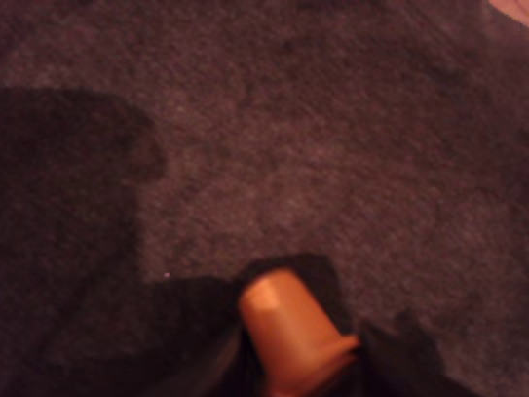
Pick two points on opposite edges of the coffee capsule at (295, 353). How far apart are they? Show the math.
Actual span ≈ 3.5 cm
Edges: (240, 297), (329, 388)
Apparent span = √((329 - 240)² + (388 - 297)²) = 127 px
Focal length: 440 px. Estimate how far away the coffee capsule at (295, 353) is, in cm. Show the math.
Depth = focal length · actual span / apparent span = 440 · 3.5 / 127 = 12.1 cm
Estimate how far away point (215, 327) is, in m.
0.128
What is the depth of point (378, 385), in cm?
10.5
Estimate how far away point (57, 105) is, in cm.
14.1
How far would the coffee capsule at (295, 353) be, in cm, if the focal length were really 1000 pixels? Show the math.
Depth = focal length · actual span / apparent span = 1000 · 3.5 / 127 = 27.6 cm
